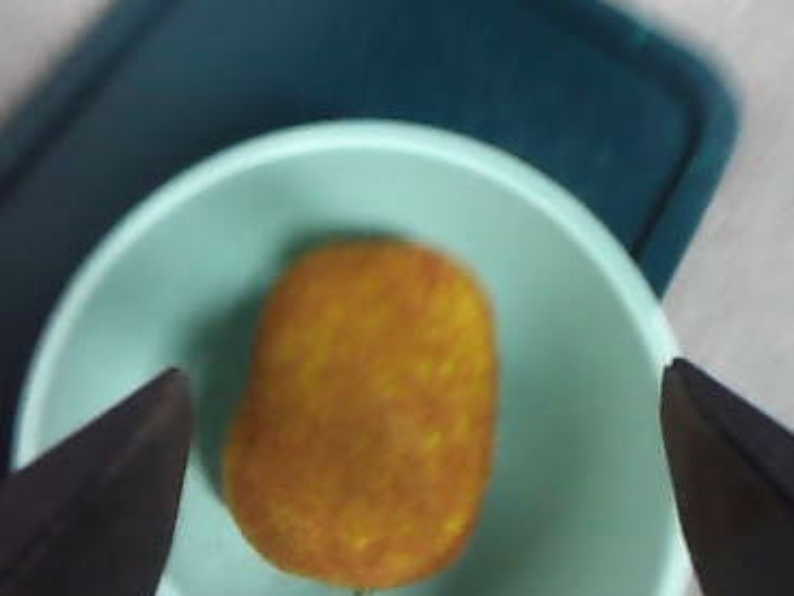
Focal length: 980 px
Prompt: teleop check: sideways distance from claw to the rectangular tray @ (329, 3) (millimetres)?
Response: 30 mm left

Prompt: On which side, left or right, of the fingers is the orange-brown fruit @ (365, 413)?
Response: left

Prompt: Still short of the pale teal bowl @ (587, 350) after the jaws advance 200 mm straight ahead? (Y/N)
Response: N

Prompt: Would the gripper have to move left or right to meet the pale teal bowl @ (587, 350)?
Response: right

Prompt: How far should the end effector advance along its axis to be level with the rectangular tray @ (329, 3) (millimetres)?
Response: 172 mm

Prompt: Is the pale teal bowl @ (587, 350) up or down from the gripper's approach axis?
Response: down

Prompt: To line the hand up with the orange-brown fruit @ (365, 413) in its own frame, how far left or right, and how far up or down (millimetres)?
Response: 14 mm left and 42 mm down

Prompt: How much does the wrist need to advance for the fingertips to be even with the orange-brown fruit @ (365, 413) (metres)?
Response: 0.055 m

